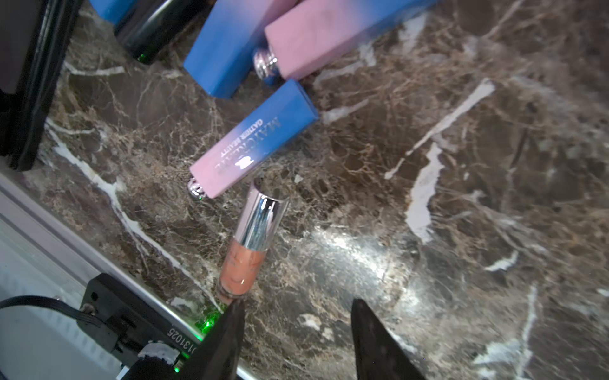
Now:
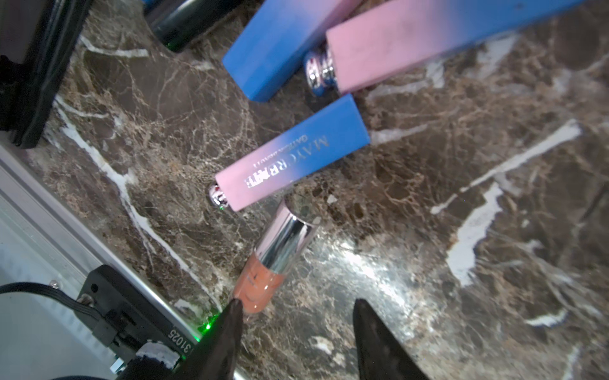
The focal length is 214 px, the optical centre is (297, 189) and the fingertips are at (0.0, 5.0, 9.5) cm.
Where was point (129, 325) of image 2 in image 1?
[130, 329]
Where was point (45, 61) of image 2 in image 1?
[34, 87]
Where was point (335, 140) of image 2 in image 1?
[285, 120]
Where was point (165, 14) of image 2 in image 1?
[133, 32]
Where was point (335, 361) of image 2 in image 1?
[325, 336]
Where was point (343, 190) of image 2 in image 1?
[307, 168]
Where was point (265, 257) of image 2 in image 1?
[242, 237]
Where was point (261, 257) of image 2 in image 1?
[239, 239]
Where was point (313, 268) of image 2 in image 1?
[291, 247]
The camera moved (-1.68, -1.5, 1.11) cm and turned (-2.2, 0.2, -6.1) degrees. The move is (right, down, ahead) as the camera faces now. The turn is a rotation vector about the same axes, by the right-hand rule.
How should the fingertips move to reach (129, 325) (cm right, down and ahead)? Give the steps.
In image 1: (130, 329)
Lens distortion: small
Corrected for the turn = (130, 329) rotated by (2.2, -0.2, 6.1) degrees = (119, 300)
Shift in y = 300 − 325 = -25 px
Pixels from centre = 300 − 189 = 111 px
Depth = (focal length × move down − pixels from centre × move ahead) / shift = (214 × (-1.5) − 111 × 1.11) / (-25) = (-321 − 123.21) / (-25) = -444.21 / (-25) = 17.8 cm
Right of the camera ≈ -14.1 cm
Down from the camera ≈ 10.7 cm
Offset = (right, down, depth) − fingertips = (-14.1, 10.7, 17.8) − (0.0, 5.0, 9.5) = (-14.1, 5.7, 8.3) cm
Would the fingertips close on that exact spot? no
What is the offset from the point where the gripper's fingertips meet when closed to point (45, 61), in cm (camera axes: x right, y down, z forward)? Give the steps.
In image 1: (34, 87)
Lens distortion: small
Corrected for the turn = (34, 87) rotated by (2.2, -0.2, 6.1) degrees = (39, 48)
Shift in y = 48 − 61 = -13 px
Pixels from centre = 48 − 189 = -141 px
Depth = (focal length × move down − pixels from centre × move ahead) / shift = (214 × (-1.5) − (-141) × 1.11) / (-13) = (-321 − (-156.51)) / (-13) = -164.49 / (-13) = 12.7 cm
Right of the camera ≈ -15.1 cm
Down from the camera ≈ -7.3 cm
Offset = (right, down, depth) − fingertips = (-15.1, -7.3, 12.7) − (0.0, 5.0, 9.5) = (-15.1, -12.3, 3.2) cm
Would the fingertips close on that exact spot? no
